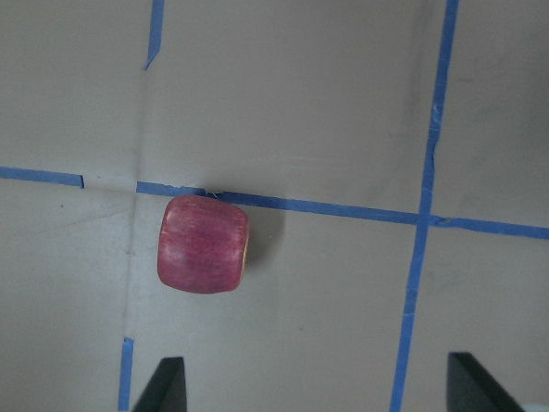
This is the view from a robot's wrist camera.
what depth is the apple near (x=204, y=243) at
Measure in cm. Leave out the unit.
31.4
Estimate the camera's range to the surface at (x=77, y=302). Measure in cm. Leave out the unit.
39.0
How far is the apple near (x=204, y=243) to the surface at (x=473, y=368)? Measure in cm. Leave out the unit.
21.7
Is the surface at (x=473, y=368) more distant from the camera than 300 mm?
no
